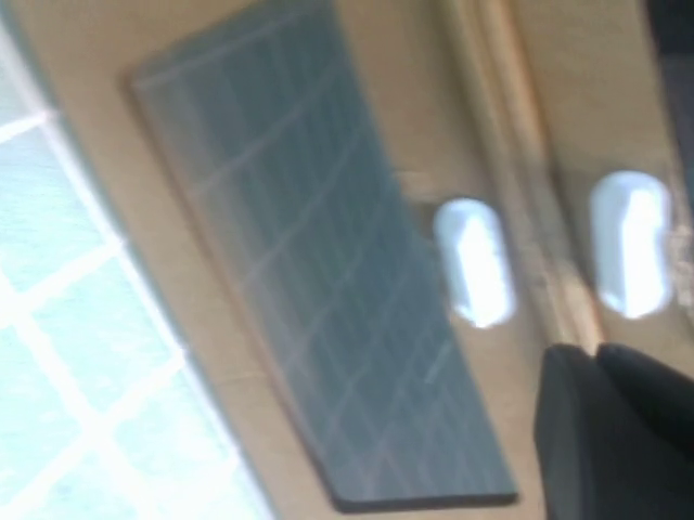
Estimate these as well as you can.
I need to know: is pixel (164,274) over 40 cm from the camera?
Nope.
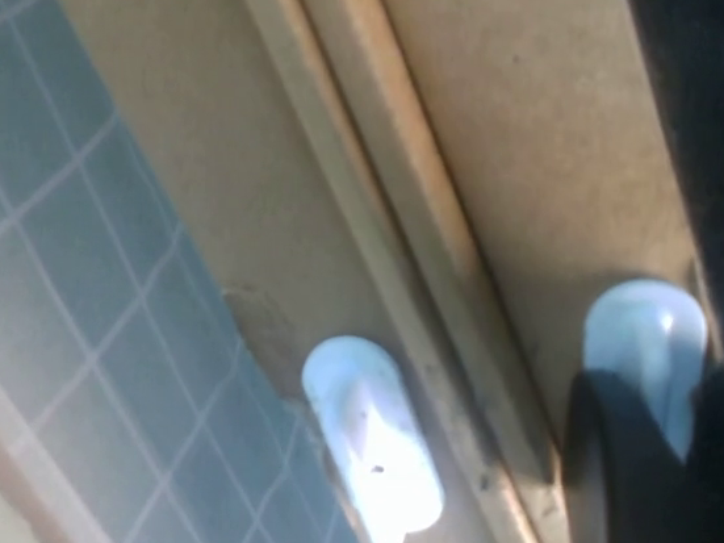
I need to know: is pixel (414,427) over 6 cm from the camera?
Yep.
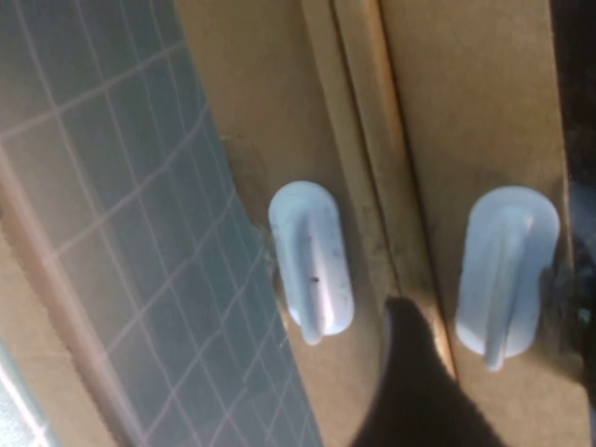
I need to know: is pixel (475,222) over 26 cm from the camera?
Nope.
